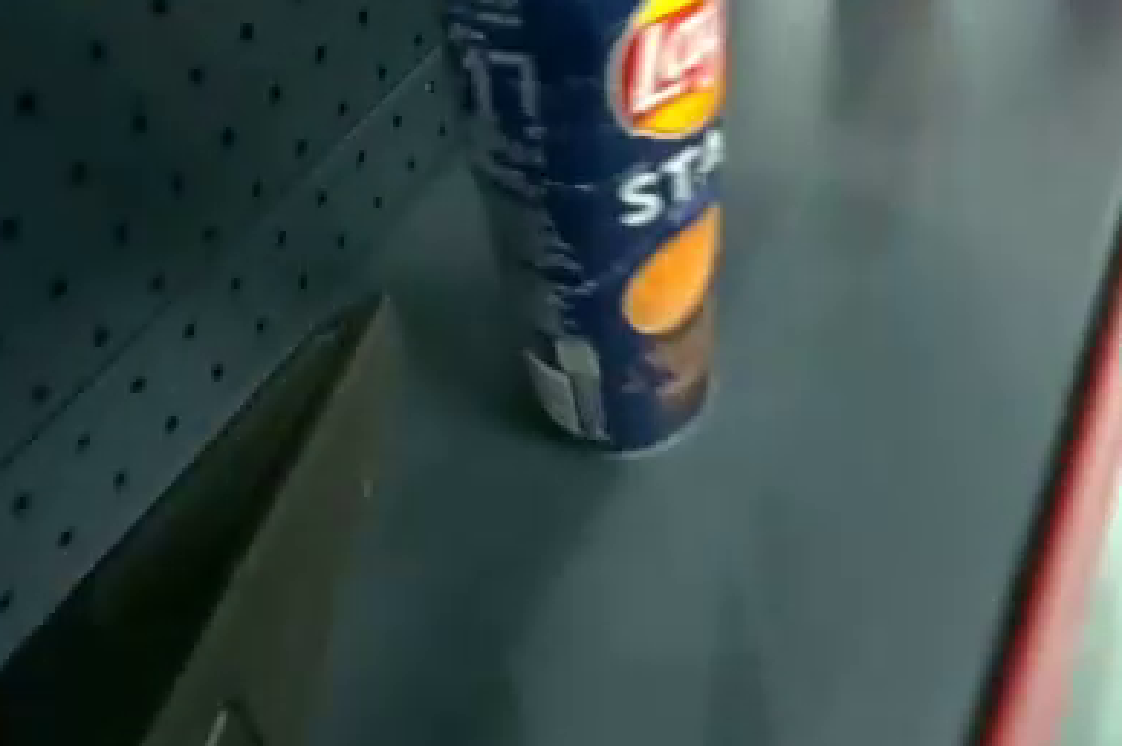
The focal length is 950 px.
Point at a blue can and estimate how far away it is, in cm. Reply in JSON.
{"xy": [582, 7], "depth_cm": 20.1}
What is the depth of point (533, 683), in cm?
30.2
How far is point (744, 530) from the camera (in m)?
0.33
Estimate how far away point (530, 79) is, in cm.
21.7
